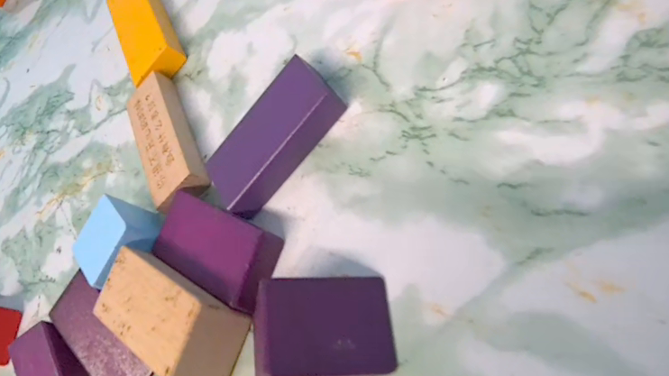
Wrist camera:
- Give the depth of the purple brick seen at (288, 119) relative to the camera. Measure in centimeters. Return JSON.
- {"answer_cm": 23.6}
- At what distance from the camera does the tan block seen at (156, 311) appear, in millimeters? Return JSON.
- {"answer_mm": 224}
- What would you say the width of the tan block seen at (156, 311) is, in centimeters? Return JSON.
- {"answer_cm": 3.2}
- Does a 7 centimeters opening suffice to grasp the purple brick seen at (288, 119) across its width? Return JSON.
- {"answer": true}
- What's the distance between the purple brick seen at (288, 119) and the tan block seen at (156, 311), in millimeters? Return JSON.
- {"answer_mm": 84}
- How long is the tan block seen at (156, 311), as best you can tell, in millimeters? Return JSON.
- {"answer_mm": 61}
